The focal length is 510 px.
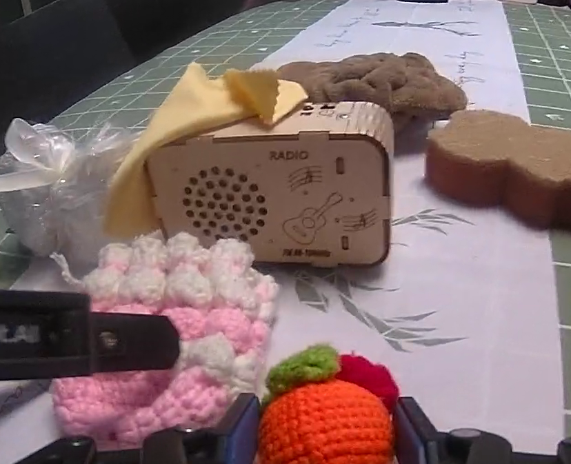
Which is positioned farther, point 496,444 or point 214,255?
point 214,255

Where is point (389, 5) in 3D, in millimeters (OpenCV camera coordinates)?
(179, -413, 857)

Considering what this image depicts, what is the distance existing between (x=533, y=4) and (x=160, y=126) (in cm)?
93.0

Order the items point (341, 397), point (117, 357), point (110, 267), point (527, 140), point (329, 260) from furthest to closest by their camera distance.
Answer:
point (527, 140) → point (329, 260) → point (110, 267) → point (117, 357) → point (341, 397)

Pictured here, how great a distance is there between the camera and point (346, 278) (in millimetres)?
250

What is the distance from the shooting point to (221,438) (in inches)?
3.83

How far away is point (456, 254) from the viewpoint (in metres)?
0.26

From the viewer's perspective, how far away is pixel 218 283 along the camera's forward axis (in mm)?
200

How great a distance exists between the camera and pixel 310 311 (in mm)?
234

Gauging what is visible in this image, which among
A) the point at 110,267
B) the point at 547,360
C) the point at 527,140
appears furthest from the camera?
the point at 527,140

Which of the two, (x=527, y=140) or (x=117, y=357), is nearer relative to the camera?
(x=117, y=357)

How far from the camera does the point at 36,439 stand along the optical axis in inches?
7.42

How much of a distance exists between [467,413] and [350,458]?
8.4 centimetres

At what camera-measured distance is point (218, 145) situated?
9.00 inches

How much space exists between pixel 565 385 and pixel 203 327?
14.4cm

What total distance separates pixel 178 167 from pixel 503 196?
0.597 feet

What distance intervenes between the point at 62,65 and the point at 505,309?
591 millimetres

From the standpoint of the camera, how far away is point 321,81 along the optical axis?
1.126ft

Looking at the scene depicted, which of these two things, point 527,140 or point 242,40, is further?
point 242,40

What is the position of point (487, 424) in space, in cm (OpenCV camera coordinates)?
(7.4, 7.0, 17.1)

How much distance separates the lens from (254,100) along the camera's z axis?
23.1cm

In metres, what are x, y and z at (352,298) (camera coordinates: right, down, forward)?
(0.031, 0.031, 0.238)
